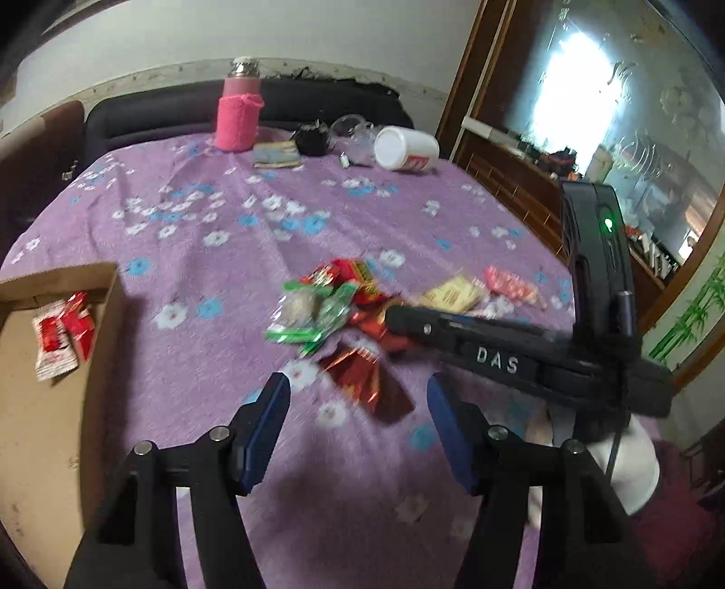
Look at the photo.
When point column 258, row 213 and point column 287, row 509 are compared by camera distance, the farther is point column 258, row 213.
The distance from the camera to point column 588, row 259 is 4 in.
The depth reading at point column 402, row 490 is 5 in.
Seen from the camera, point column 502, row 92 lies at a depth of 39 in.
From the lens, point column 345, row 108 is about 47 in away.
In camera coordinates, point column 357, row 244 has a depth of 11 in.
